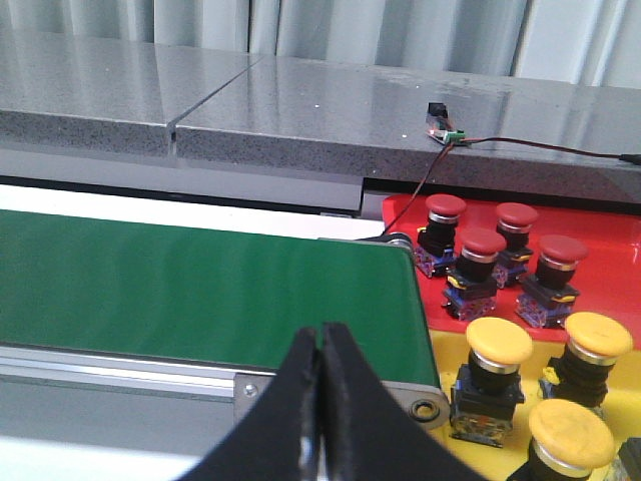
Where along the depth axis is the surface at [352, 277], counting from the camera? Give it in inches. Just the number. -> 13.7
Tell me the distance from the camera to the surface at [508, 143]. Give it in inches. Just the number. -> 23.1
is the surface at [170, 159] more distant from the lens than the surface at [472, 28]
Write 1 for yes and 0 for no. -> 0
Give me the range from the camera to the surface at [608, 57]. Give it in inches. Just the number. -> 42.1
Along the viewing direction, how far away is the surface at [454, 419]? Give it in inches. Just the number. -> 12.3
